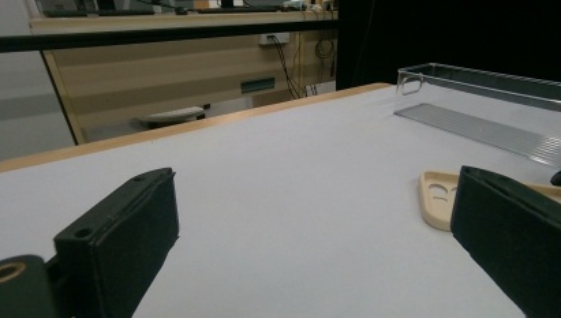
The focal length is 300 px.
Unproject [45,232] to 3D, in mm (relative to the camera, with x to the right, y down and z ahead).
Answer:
(-202, 64, 253)

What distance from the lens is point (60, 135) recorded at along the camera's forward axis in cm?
123.8

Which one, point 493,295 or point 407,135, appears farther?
point 407,135

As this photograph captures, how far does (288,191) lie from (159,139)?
0.225m

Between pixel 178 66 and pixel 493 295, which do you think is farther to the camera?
pixel 178 66

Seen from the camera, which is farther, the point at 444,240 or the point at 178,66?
the point at 178,66

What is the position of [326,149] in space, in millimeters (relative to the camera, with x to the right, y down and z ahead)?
(61, -12, 388)

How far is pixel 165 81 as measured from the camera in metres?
1.399

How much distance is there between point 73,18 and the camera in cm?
114.7

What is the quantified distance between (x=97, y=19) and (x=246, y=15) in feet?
2.115

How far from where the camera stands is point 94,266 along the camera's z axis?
5.7cm

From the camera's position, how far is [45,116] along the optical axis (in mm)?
1182

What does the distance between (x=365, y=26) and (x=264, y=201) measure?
1402 millimetres

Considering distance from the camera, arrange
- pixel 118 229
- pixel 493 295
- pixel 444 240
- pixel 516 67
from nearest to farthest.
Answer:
1. pixel 118 229
2. pixel 493 295
3. pixel 444 240
4. pixel 516 67

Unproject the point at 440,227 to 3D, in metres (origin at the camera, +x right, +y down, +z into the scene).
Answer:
(0.134, 0.057, 0.246)

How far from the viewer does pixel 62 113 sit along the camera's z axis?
1.210 meters

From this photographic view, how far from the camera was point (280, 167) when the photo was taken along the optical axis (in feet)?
1.145

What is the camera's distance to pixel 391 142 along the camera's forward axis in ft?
1.317

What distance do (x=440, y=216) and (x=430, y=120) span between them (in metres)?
0.240

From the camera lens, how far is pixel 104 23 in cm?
116.5

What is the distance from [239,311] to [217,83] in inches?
57.93

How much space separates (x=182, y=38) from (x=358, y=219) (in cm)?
102.9

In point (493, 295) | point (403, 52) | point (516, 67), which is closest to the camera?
point (493, 295)
